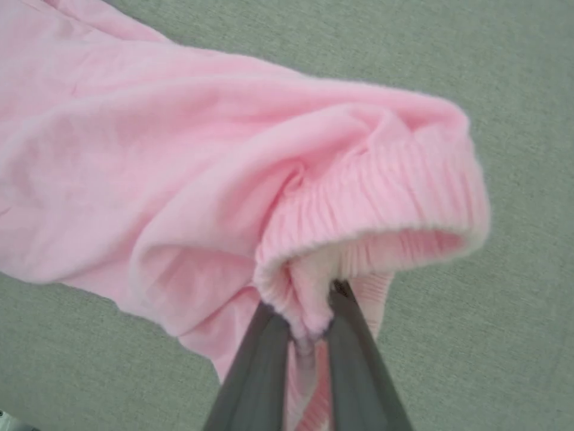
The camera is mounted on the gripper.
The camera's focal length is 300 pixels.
1. So how far away from us is the point at <568, 363> in this picture? [centimeters] Tell me briefly.
Its depth is about 17.2 cm.
2. Looking at this photo, is the point at <353, 351> farther from the camera than the point at <11, 245>? Answer yes or no.
No.
3. The point at <496, 397>: less than 40 cm from camera? Answer yes or no.
Yes.
4. Find the depth of the point at <137, 35>. [centimeters] Tell me briefly.
I'd estimate 18.6 cm.
5. What's the depth of the point at <370, 39> in this frame? [centimeters] Tell me briefly.
Close to 19.2 cm.
6. quick q: the point at <506, 378> under 10 cm from the cam? Answer yes or no.
No.
